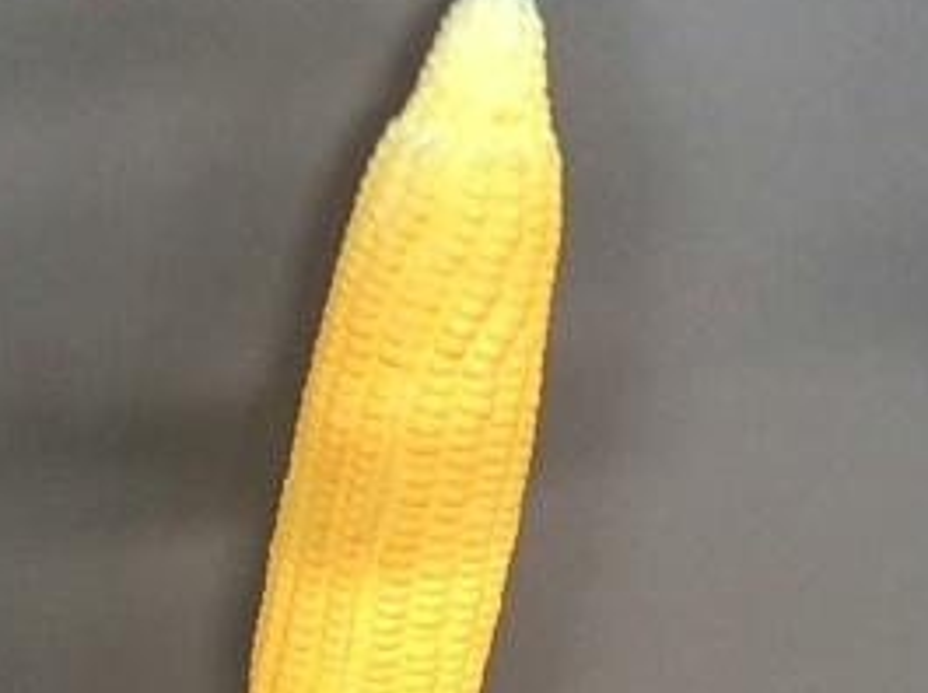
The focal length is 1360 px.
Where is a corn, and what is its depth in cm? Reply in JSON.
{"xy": [414, 428], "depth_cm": 26.2}
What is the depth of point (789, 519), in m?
0.31
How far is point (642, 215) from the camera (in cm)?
28.6
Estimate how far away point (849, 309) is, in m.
0.29
